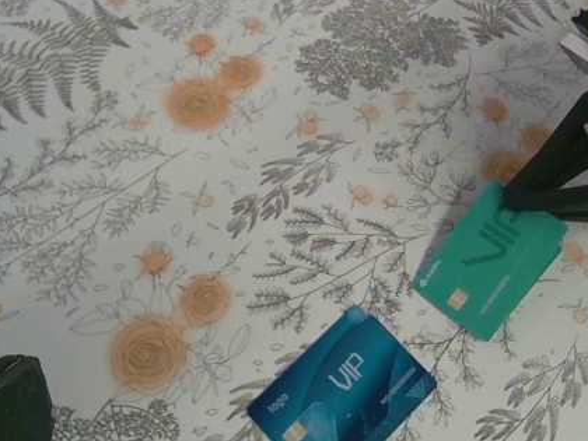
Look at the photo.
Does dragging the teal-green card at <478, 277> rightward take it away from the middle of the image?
yes

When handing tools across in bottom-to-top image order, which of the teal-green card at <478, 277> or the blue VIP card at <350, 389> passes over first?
the blue VIP card

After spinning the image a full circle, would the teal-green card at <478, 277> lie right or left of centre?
right

